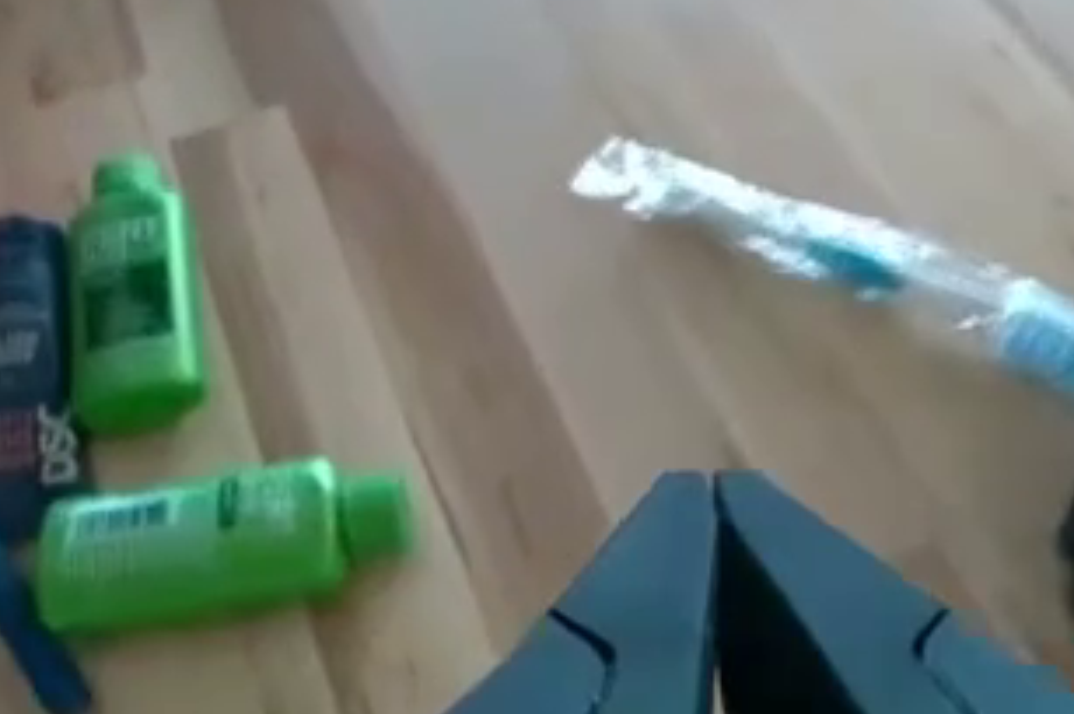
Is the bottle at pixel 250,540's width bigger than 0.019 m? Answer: Yes
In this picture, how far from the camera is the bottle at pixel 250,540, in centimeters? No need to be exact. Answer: It's roughly 30 cm from the lens.
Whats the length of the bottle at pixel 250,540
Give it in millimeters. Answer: Roughly 99 mm at its longest.
